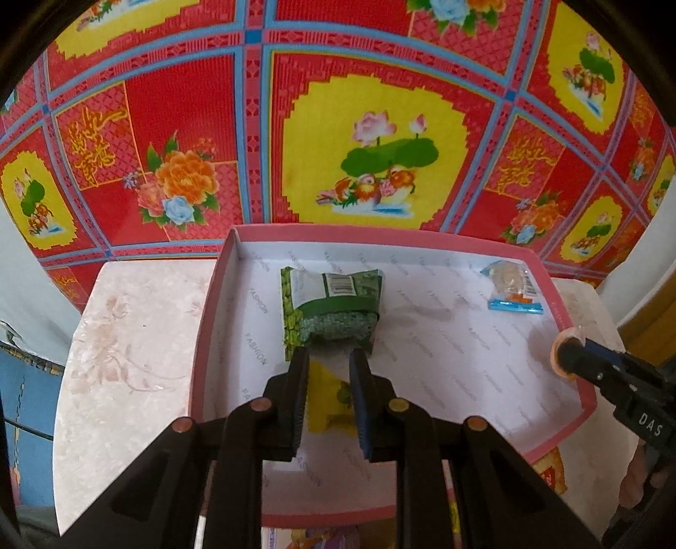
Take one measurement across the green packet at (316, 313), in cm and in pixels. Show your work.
True size ≈ 5.5 cm
Endpoints: (282, 313), (379, 313)
Size in pixels = 379 − 282 = 97 px
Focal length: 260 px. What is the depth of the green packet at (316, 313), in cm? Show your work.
Depth = focal length × true size ÷ size in pixels = 260 × 5.5 ÷ 97 = 14.7 cm
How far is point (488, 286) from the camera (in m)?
0.20
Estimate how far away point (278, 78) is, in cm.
9.6
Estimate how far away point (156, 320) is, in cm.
15.1
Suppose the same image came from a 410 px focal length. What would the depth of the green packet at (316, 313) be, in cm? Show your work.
Depth = focal length × true size ÷ size in pixels = 410 × 5.5 ÷ 97 = 23.2 cm
